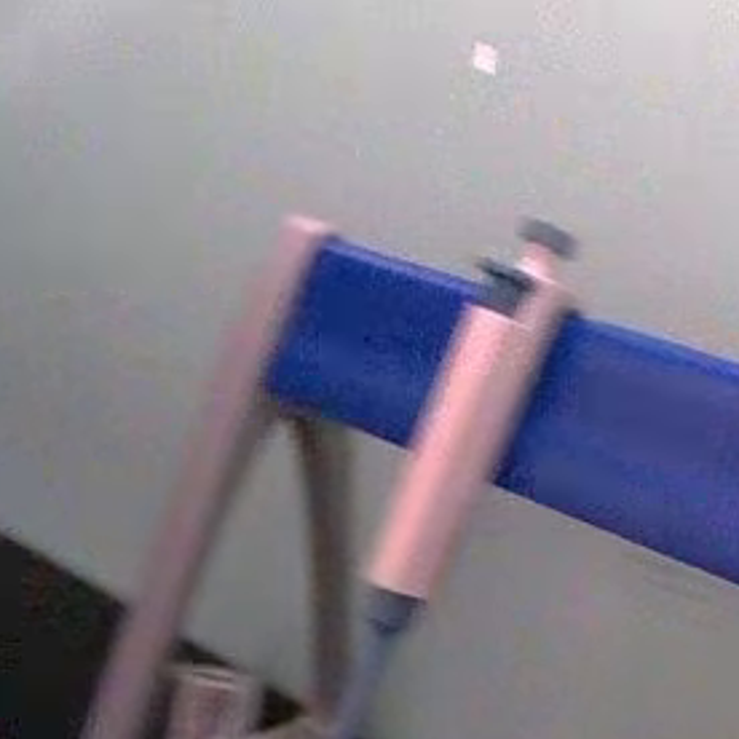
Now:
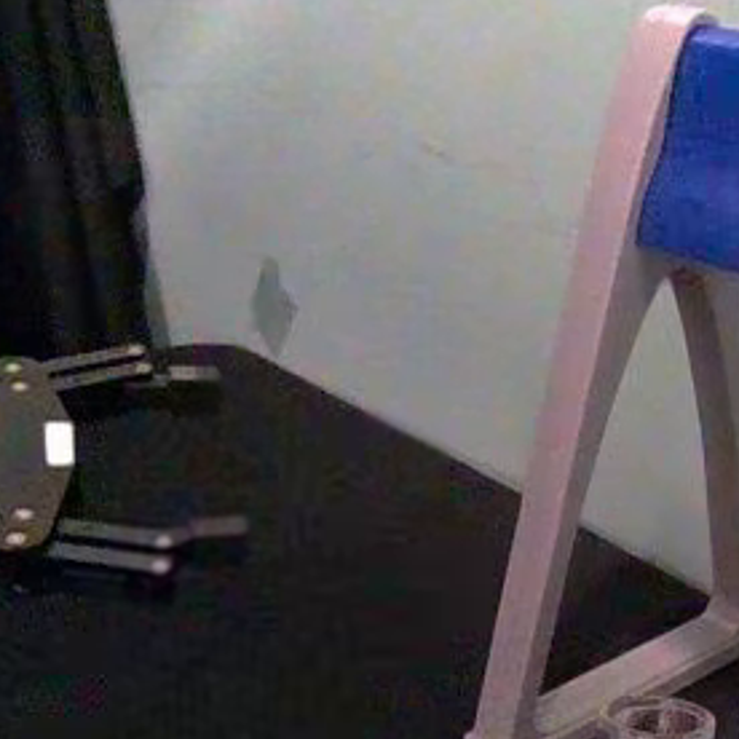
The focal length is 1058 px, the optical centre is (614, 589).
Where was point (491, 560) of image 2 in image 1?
[94, 666]
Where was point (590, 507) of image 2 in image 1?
[199, 616]
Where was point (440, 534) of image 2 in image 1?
[42, 639]
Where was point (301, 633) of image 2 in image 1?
out of view
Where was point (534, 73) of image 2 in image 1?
[188, 242]
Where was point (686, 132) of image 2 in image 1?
[308, 311]
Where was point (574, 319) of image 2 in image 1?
[199, 442]
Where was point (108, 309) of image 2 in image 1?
out of view
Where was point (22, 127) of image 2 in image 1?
out of view
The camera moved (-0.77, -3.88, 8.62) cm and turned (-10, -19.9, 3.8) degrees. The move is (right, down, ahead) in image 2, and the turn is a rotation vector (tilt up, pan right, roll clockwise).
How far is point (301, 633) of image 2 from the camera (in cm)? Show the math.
In image 1: out of view, so can't triangulate
Depth ≈ 49.8 cm
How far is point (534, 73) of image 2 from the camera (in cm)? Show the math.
In image 1: (188, 242)
Lens distortion: small
Corrected for the turn = (188, 242) rotated by (10, 19.9, -3.8) degrees = (534, 77)
Shift in y = 77 − 73 = 4 px, too small to triangulate
Depth ≈ 52.5 cm
